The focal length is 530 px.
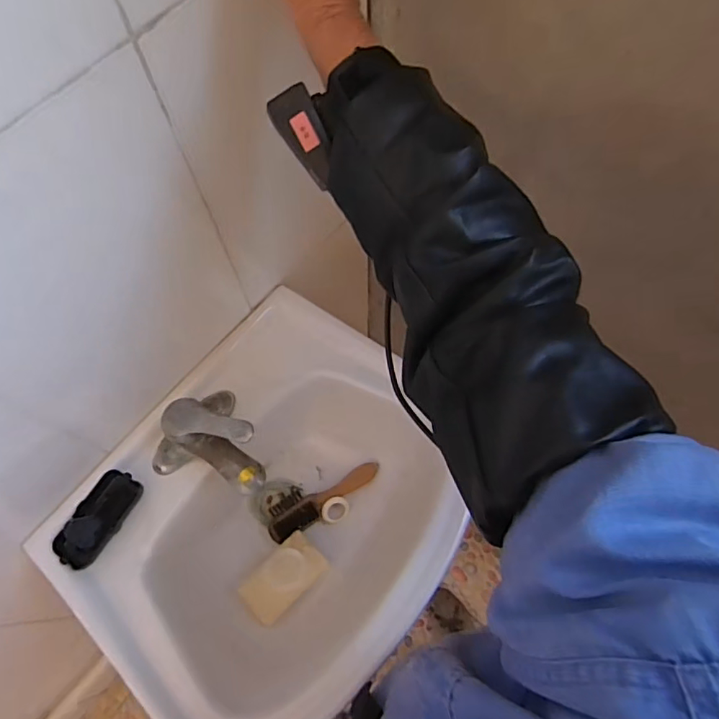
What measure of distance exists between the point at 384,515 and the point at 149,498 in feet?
0.983

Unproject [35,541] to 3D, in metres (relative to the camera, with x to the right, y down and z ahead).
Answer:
(-0.370, 0.208, 0.603)

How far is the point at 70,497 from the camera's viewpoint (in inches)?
24.54

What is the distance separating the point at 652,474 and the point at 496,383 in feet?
0.291

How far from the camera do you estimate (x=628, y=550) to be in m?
0.192

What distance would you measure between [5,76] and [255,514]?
23.15 inches

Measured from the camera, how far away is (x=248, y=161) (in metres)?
0.531

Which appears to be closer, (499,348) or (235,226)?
(499,348)

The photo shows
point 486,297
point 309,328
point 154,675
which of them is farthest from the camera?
point 309,328

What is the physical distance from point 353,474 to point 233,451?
0.204 meters

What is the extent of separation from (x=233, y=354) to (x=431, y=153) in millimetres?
450

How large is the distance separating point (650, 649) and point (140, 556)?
58.3 cm

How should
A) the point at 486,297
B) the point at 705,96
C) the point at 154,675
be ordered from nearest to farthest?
1. the point at 486,297
2. the point at 705,96
3. the point at 154,675

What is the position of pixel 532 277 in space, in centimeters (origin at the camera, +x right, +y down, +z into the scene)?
(10.0, -4.7, 30.4)

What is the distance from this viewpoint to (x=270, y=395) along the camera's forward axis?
729 mm

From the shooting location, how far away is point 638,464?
0.206 m

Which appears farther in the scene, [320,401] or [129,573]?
[320,401]

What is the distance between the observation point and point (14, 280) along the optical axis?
0.425 meters

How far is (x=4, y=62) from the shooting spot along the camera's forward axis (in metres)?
0.308

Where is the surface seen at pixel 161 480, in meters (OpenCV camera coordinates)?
(-0.243, 0.148, 0.648)

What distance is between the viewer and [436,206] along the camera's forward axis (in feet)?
1.045

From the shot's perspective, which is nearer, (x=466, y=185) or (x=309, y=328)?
(x=466, y=185)

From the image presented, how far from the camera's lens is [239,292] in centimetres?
67.8
